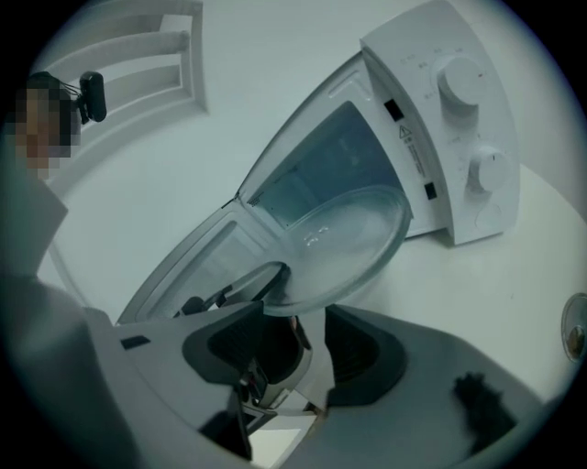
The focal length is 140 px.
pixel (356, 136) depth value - 31 cm
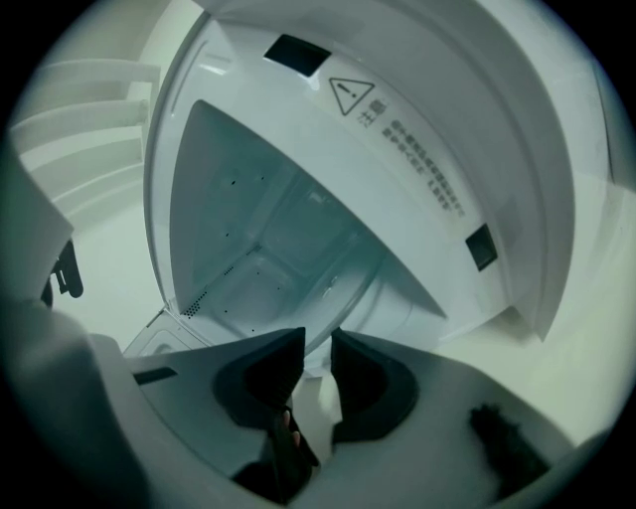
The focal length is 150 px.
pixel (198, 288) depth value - 21 cm
